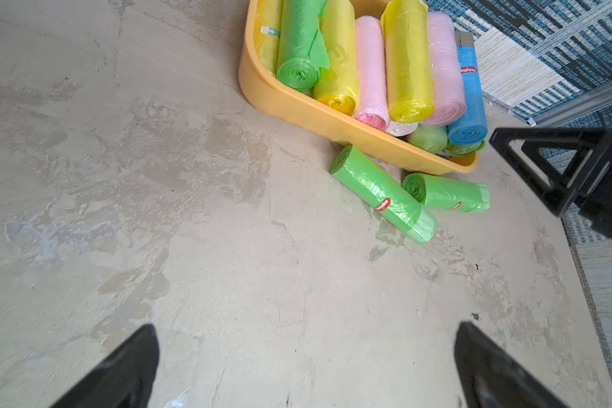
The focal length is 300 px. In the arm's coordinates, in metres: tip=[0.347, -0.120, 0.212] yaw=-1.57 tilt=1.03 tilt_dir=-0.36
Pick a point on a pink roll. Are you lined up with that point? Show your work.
Pink roll: pixel (372, 111)
Going straight down, the gripper lands at: (187, 328)
Gap right in the image ≈ 0.131 m
Gap up in the image ≈ 0.186 m
Image right, in the arm's axes = (cos(yaw), sin(yaw)) = (cos(-1.57), sin(-1.57)) = (0.001, -1.000)
Image up, in the arm's axes = (-sin(yaw), cos(yaw)) = (1.000, 0.001)
Move = gap right × image right + gap up × image up = 0.131 × (0.001, -1.000) + 0.186 × (1.000, 0.001) = (0.186, -0.131) m
Target = tip + move = (0.347, -0.120) + (0.186, -0.131) = (0.533, -0.251) m
Length of the move = √(0.186² + (-0.131)²) = 0.228 m
Lined up (within 0.02 m)? 0.228 ≥ 0.02, so no
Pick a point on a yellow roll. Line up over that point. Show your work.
Yellow roll: pixel (405, 14)
Going straight down, the gripper lands at: (187, 328)
Gap right in the image ≈ 0.160 m
Gap up in the image ≈ 0.298 m
Image right, in the arm's axes = (cos(yaw), sin(yaw)) = (cos(-1.57), sin(-1.57)) = (0.001, -1.000)
Image up, in the arm's axes = (-sin(yaw), cos(yaw)) = (1.000, 0.001)
Move = gap right × image right + gap up × image up = 0.160 × (0.001, -1.000) + 0.298 × (1.000, 0.001) = (0.298, -0.160) m
Target = tip + move = (0.347, -0.120) + (0.298, -0.160) = (0.645, -0.280) m
Length of the move = √(0.298² + (-0.160)²) = 0.338 m
Lined up before the move (within 0.02 m)? 0.338 ≥ 0.02, so no
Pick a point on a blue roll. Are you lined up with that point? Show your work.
Blue roll: pixel (469, 130)
Going straight down, the gripper lands at: (187, 328)
Gap right in the image ≈ 0.268 m
Gap up in the image ≈ 0.199 m
Image right, in the arm's axes = (cos(yaw), sin(yaw)) = (cos(-1.57), sin(-1.57)) = (0.001, -1.000)
Image up, in the arm's axes = (-sin(yaw), cos(yaw)) = (1.000, 0.001)
Move = gap right × image right + gap up × image up = 0.268 × (0.001, -1.000) + 0.199 × (1.000, 0.001) = (0.199, -0.268) m
Target = tip + move = (0.347, -0.120) + (0.199, -0.268) = (0.546, -0.388) m
Length of the move = √(0.199² + (-0.268)²) = 0.334 m
Lined up (within 0.02 m)? 0.334 ≥ 0.02, so no
